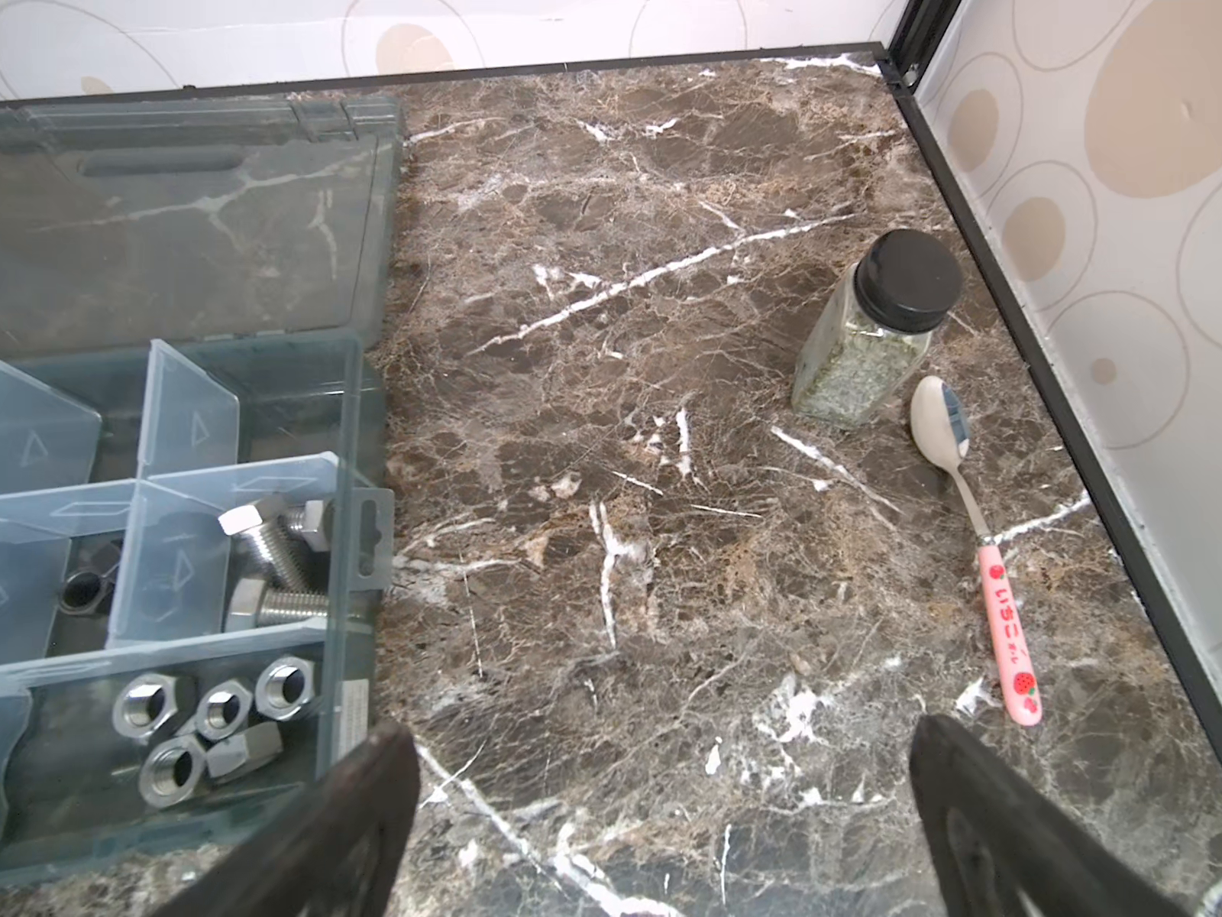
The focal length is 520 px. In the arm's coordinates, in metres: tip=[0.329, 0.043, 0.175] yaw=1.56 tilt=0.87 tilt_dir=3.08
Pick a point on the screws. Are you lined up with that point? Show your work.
Screws: pixel (276, 554)
Where the gripper would land if lowered vertically: (643, 712)
Offset right in the picture ~ -0.168 m
Offset up in the picture ~ 0.064 m
Picture right, in the arm's axes = (cos(yaw), sin(yaw)) = (cos(1.56), sin(1.56)) = (0.011, 1.000)
Picture up, in the arm's axes = (-sin(yaw), cos(yaw)) = (-1.000, 0.011)
Move = offset right * picture right + offset up * picture up = -0.168 * (0.011, 1.000) + 0.064 * (-1.000, 0.011) = (-0.066, -0.167) m
Goal = tip + move = (0.329, 0.043) + (-0.066, -0.167) = (0.263, -0.124) m
Distance to move = sqrt((-0.066)**2 + (-0.167)**2) = 0.180 m
Lined up (within 0.02 m)? 0.180 >= 0.02, so no
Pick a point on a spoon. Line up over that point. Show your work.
Spoon: pixel (964, 493)
Where the gripper would land if lowered vertically: (643, 712)
Offset right in the picture ~ 0.179 m
Offset up in the picture ~ 0.103 m
Picture right, in the arm's axes = (cos(yaw), sin(yaw)) = (cos(1.56), sin(1.56)) = (0.011, 1.000)
Picture up, in the arm's axes = (-sin(yaw), cos(yaw)) = (-1.000, 0.011)
Move = offset right * picture right + offset up * picture up = 0.179 * (0.011, 1.000) + 0.103 * (-1.000, 0.011) = (-0.101, 0.180) m
Goal = tip + move = (0.329, 0.043) + (-0.101, 0.180) = (0.228, 0.223) m
Distance to move = sqrt((-0.101)**2 + 0.180**2) = 0.206 m
Lined up already (within 0.02 m)? 0.206 >= 0.02, so no
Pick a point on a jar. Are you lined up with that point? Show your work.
Jar: pixel (874, 333)
Where the gripper would land if lowered vertically: (643, 712)
Offset right in the picture ~ 0.100 m
Offset up in the picture ~ 0.147 m
Picture right, in the arm's axes = (cos(yaw), sin(yaw)) = (cos(1.56), sin(1.56)) = (0.011, 1.000)
Picture up, in the arm's axes = (-sin(yaw), cos(yaw)) = (-1.000, 0.011)
Move = offset right * picture right + offset up * picture up = 0.100 * (0.011, 1.000) + 0.147 * (-1.000, 0.011) = (-0.146, 0.102) m
Goal = tip + move = (0.329, 0.043) + (-0.146, 0.102) = (0.183, 0.145) m
Distance to move = sqrt((-0.146)**2 + 0.102**2) = 0.178 m
Lined up (within 0.02 m)? 0.178 >= 0.02, so no
